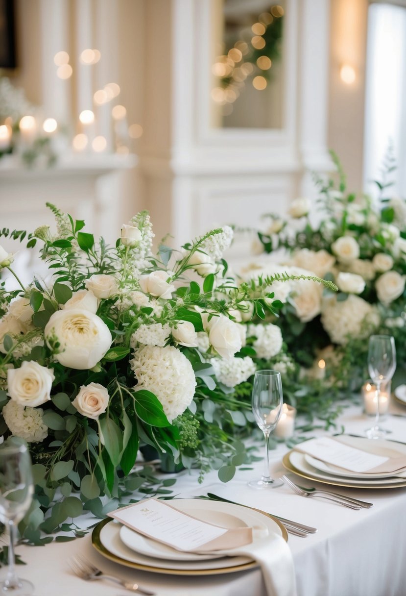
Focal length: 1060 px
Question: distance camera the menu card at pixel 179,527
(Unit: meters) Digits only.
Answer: 1.71

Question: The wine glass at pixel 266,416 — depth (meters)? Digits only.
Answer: 1.90

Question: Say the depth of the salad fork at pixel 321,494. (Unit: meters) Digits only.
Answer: 1.90

